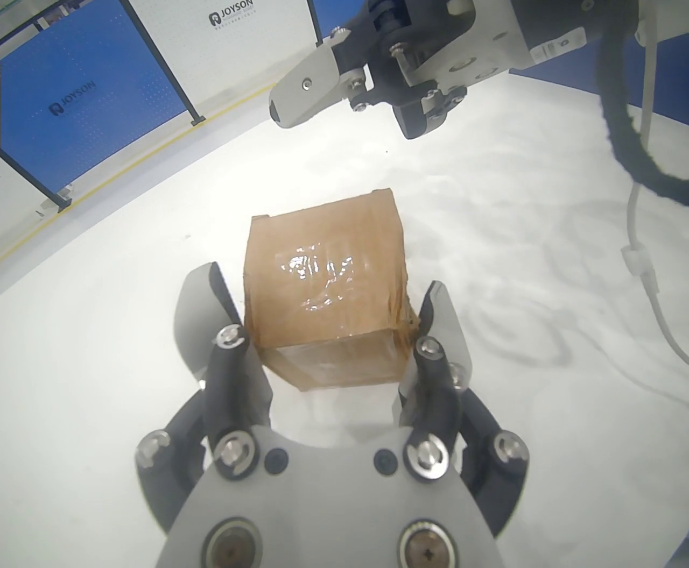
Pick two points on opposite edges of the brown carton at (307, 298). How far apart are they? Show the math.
Real size ≈ 7.0 cm
Opposite edges: (245, 309), (406, 282)
Size in the image = √((406 − 245)² + (309 − 282)²) = 163 px
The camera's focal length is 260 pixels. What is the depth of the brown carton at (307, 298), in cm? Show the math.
Distance from the camera = focal length × real size ÷ size in the image = 260 × 7.0 ÷ 163 = 11.2 cm
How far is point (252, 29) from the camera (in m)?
2.076
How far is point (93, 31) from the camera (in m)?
1.544
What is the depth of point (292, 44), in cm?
231.7
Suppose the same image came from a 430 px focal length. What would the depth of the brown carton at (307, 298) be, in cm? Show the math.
Distance from the camera = focal length × real size ÷ size in the image = 430 × 7.0 ÷ 163 = 18.5 cm
